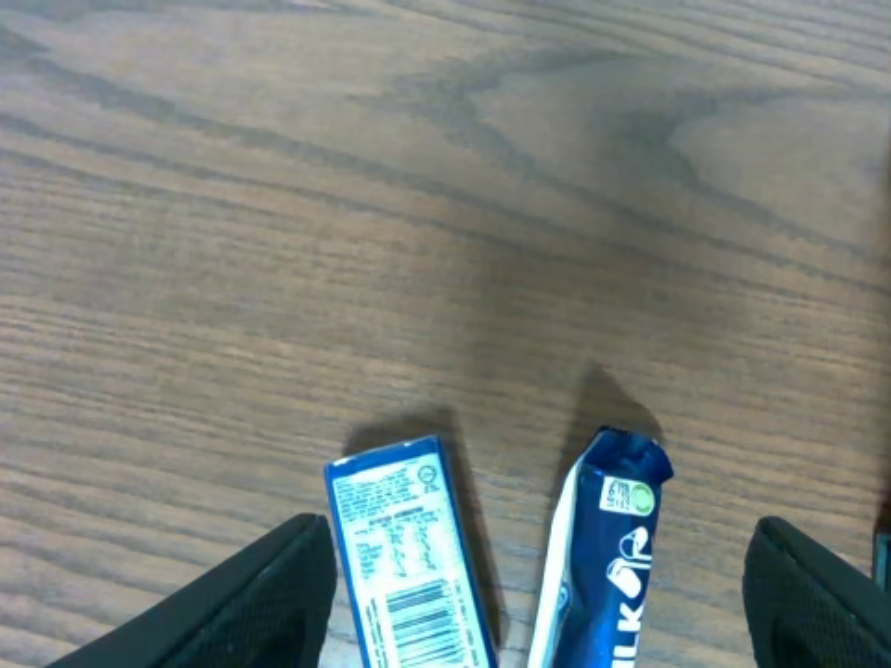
the blue rectangular packet near 611,498 distance along gripper axis: 76 mm
